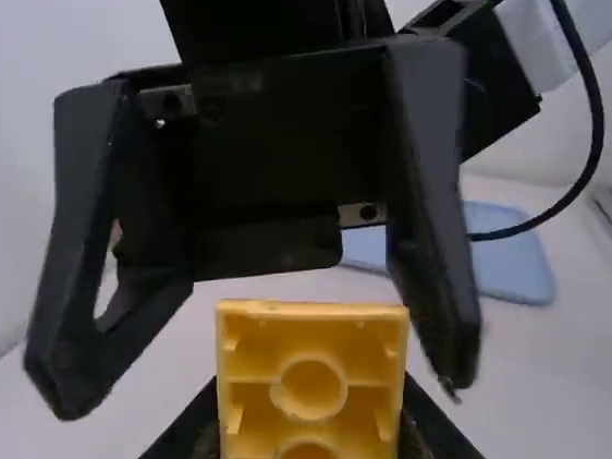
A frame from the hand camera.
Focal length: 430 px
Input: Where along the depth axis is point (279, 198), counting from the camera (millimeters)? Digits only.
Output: 139
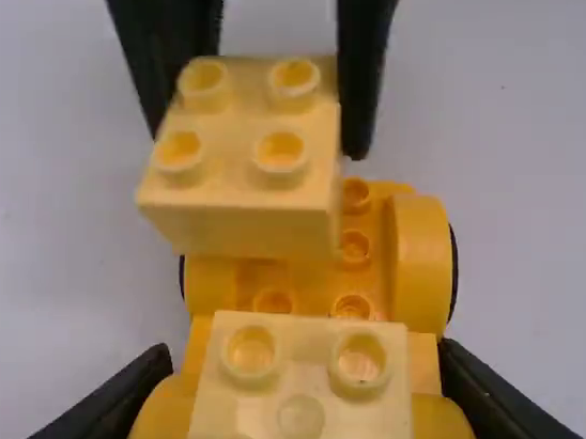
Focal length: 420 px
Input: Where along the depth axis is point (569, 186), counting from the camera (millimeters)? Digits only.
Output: 133
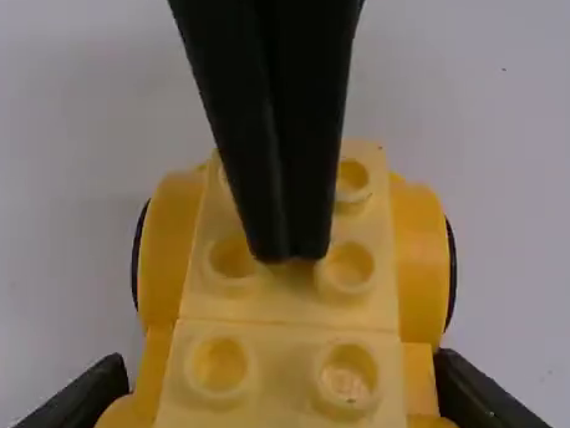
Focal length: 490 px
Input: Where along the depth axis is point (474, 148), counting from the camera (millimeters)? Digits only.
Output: 142
